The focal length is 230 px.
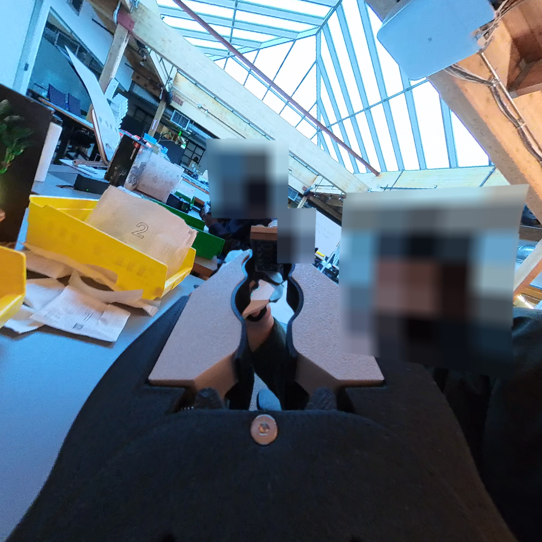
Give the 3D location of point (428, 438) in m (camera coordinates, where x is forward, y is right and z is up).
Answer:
(0.052, 0.036, -0.038)

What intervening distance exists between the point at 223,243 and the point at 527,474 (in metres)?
0.874

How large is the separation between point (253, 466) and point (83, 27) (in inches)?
324.19

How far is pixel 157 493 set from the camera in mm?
42

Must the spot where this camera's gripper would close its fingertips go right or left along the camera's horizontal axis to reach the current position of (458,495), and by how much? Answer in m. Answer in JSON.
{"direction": "right", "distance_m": 0.037}

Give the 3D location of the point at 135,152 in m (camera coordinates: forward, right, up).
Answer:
(1.102, -0.656, 0.573)

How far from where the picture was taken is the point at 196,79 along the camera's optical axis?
4.965m

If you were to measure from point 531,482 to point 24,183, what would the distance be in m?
0.772

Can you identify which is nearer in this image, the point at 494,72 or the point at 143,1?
the point at 494,72

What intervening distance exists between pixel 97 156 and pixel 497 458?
5.062m

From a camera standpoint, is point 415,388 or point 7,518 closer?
point 415,388

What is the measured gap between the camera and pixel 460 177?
485.8 cm

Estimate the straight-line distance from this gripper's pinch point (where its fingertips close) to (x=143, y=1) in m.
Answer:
7.256

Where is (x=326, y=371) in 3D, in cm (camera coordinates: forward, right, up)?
(6.5, 1.6, -2.9)

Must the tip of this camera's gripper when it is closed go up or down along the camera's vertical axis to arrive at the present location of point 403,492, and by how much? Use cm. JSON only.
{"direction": "down", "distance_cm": 5.5}

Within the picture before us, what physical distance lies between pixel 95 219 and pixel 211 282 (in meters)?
0.637

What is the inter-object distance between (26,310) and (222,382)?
416mm

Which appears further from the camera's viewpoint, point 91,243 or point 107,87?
point 107,87

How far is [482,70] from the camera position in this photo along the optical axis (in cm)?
209.4

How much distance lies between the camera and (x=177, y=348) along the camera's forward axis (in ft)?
0.240

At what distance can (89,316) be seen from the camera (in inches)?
14.74

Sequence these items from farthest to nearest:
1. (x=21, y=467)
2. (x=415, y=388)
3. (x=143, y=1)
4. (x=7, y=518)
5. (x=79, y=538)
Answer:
(x=143, y=1) > (x=21, y=467) > (x=7, y=518) > (x=415, y=388) > (x=79, y=538)

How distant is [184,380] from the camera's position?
0.064 m

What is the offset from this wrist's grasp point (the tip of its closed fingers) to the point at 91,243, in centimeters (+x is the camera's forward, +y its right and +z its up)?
(30.1, -35.7, 4.1)

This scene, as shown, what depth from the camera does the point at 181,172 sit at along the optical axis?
150.0cm

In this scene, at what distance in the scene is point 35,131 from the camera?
0.357m

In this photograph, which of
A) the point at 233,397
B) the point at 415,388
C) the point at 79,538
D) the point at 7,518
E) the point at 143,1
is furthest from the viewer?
the point at 143,1
